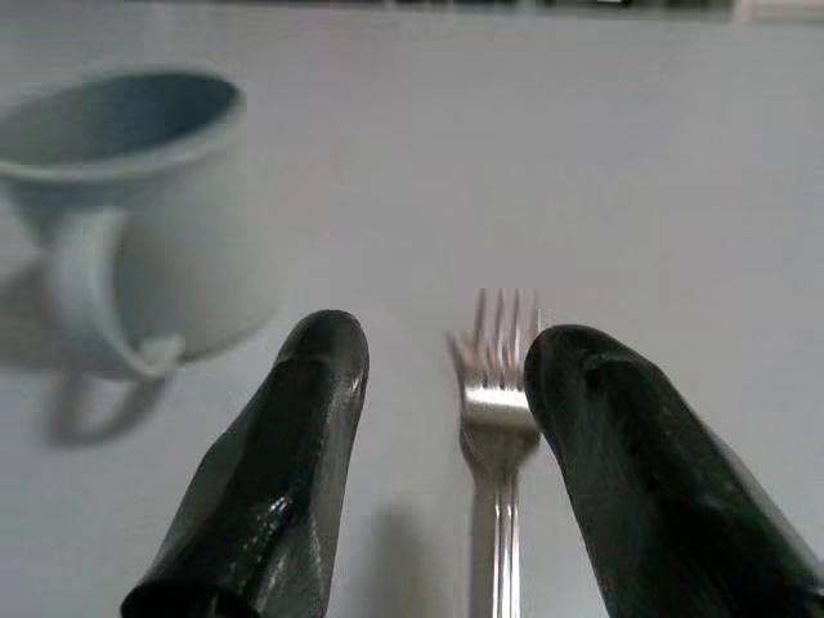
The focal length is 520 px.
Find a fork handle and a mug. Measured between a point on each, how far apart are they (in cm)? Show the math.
Fork handle: pixel (496, 563), depth ~ 13.4 cm
Mug: pixel (121, 168), depth ~ 13.7 cm
Offset in the image plane ~ 14.2 cm
Depth offset = 13.7 - 13.4 = 0.3 cm
Straight-line distance = sqrt(offset in the image plane**2 + depth offset**2) = sqrt(14.2**2 + 0.3**2) = 14.2 cm
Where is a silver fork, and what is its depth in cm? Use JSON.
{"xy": [498, 430], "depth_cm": 16.3}
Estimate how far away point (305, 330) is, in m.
0.087
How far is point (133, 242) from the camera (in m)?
0.145
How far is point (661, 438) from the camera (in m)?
0.064
